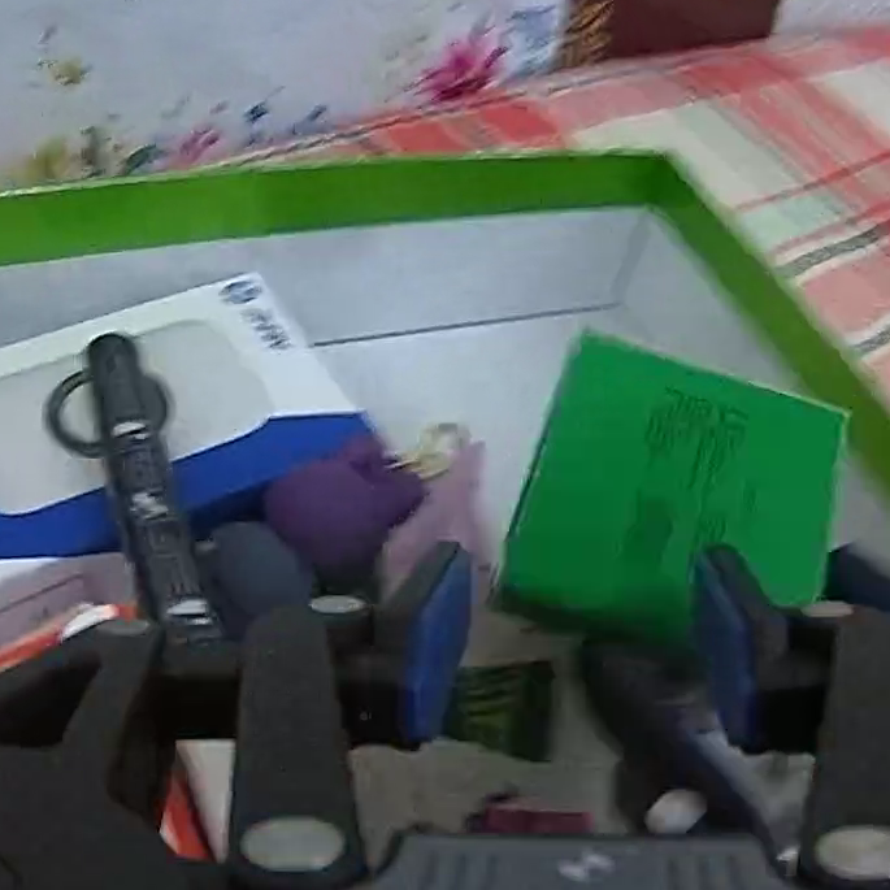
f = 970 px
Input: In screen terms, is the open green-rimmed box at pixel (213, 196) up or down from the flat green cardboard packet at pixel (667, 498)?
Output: Up.
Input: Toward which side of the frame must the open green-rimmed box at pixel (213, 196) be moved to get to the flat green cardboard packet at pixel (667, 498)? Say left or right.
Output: Right.
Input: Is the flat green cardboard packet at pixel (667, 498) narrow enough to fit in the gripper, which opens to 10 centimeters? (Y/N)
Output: Y.
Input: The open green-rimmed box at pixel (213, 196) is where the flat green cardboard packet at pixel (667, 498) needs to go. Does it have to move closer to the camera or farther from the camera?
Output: Farther.
